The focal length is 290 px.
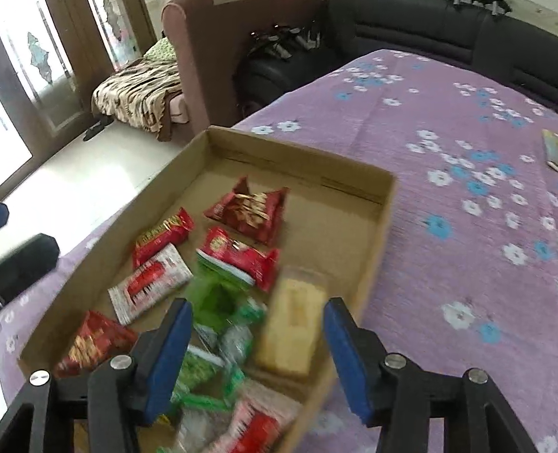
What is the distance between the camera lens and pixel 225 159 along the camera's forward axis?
314 millimetres

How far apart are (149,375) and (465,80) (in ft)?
2.083

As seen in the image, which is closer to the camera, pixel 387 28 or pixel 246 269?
pixel 246 269

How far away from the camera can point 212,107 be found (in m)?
1.294

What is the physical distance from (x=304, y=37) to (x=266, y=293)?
144.5 cm

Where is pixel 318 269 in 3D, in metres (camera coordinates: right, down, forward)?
(0.031, 0.033, 0.224)

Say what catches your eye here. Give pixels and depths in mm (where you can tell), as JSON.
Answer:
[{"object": "cardboard tray", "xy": [383, 210]}, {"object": "yellow wafer pack", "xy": [293, 325], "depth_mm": 188}]

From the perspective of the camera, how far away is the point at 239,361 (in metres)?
0.167

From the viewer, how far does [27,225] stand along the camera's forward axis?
5.113 ft

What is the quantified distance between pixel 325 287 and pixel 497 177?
249mm

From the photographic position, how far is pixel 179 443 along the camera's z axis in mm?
129

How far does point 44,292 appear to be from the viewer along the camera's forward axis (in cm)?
22.8

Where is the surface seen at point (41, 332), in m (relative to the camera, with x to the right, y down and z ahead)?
(-0.194, 0.089, 0.170)

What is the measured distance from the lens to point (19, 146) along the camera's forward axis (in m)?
1.863

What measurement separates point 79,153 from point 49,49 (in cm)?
113.9

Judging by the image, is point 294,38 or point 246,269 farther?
point 294,38

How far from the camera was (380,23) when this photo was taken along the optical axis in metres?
1.130

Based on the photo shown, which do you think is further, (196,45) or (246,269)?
(196,45)
